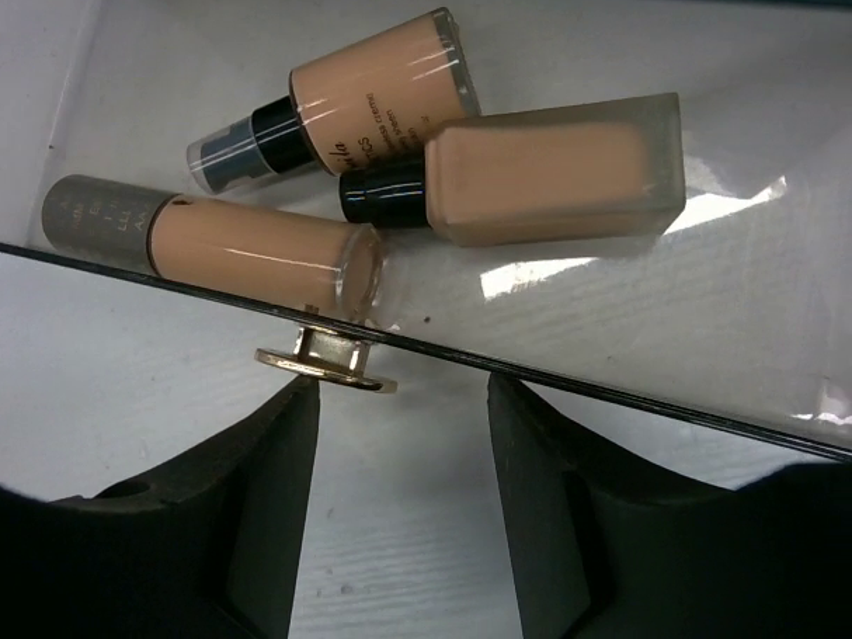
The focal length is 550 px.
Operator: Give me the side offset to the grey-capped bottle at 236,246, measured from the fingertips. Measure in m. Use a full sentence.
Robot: The horizontal offset in the image from the tool tip to the grey-capped bottle at 236,246 is 0.052 m left.
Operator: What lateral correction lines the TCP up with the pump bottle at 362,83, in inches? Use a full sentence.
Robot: The left-right offset of the pump bottle at 362,83 with respect to the end effector is 0.4 in left.
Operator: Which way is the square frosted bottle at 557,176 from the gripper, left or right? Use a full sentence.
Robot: For alignment with the square frosted bottle at 557,176, the direction of travel is right.
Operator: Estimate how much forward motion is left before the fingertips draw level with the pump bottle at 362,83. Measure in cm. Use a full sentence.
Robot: Along where the gripper points, the separation between its tips and the pump bottle at 362,83 is 7.4 cm.
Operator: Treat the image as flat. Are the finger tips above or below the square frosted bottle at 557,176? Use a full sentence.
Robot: In the image, the finger tips are below the square frosted bottle at 557,176.
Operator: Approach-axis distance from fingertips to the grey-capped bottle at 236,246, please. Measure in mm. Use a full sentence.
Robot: The forward offset of the grey-capped bottle at 236,246 from the gripper's fingertips along the gripper's pointing direction is 47 mm.
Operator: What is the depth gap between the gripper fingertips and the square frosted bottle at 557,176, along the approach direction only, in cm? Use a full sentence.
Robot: The square frosted bottle at 557,176 lies ahead of the gripper tips, along the gripper axis, by 4.4 cm.
